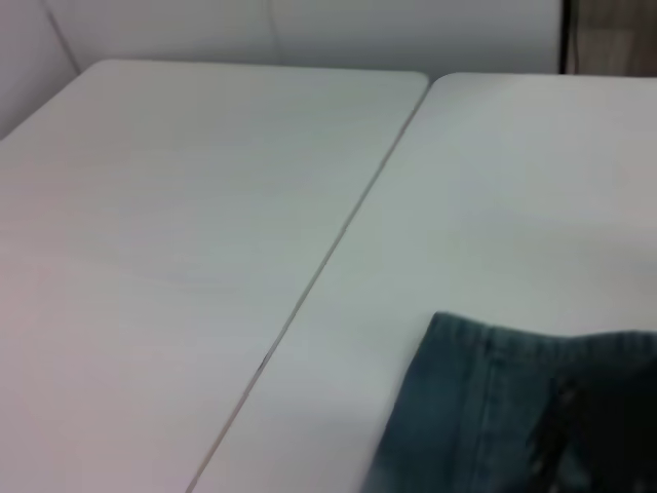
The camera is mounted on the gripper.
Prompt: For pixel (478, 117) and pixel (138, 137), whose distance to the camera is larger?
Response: pixel (138, 137)

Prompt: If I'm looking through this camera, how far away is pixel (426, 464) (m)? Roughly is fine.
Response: approx. 0.44 m

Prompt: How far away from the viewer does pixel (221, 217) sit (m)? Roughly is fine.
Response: approx. 0.69 m

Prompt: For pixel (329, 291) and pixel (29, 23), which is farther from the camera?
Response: pixel (29, 23)

